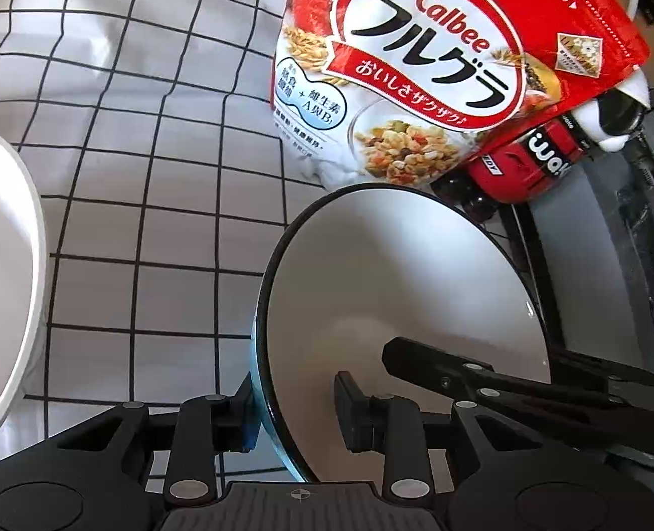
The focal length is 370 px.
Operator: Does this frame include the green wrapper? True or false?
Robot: false
Operator: is there a blue bowl here
True or false?
Robot: true
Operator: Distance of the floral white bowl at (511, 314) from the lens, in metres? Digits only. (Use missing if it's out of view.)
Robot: missing
Operator: Could you estimate how far the point at (209, 13) is from the camera, in metres? Digits only.
Robot: 0.223
Operator: Let me know whether the cereal bag at (443, 63) is farther from the camera than 0.4 meters. True or false? (Use missing if it's out of view.)
Robot: false
